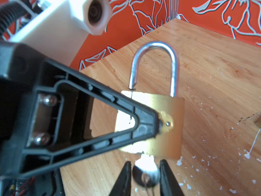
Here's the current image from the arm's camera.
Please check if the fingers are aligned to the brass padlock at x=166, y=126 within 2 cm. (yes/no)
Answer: no
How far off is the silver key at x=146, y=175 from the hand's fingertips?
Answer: That's about 0.9 cm.
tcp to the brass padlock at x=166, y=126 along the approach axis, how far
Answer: The brass padlock at x=166, y=126 is 0.6 cm ahead.
